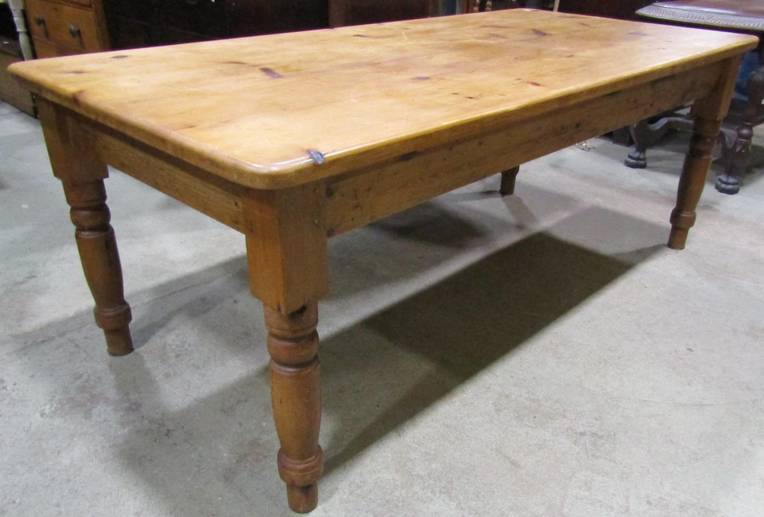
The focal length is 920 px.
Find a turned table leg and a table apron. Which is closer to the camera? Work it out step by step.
Turned table leg: pixel (292, 324), depth ≈ 189.1 cm
Table apron: pixel (502, 150), depth ≈ 221.4 cm
Comparison: 189.1 < 221.4
Answer: turned table leg
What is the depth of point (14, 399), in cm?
243.8
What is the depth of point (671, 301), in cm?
302.3
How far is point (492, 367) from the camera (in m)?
2.63
